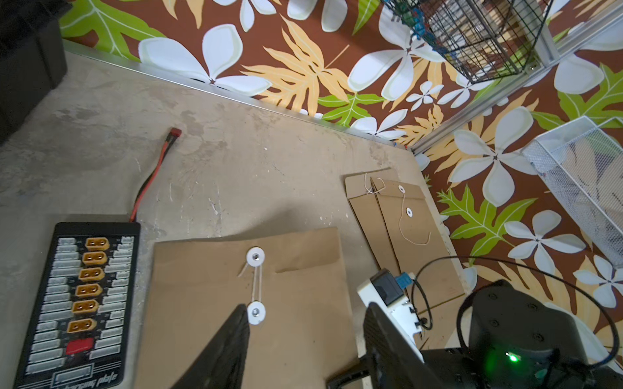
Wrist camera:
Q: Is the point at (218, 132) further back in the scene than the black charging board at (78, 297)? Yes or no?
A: yes
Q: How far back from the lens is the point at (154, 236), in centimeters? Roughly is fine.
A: Around 27 centimeters.
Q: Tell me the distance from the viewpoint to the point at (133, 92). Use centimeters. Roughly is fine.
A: About 33 centimeters.
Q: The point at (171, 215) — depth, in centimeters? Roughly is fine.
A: 29 centimeters from the camera.
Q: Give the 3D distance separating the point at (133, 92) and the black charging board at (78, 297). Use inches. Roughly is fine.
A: About 11 inches, straight-line.
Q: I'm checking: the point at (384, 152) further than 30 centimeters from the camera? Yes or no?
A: yes
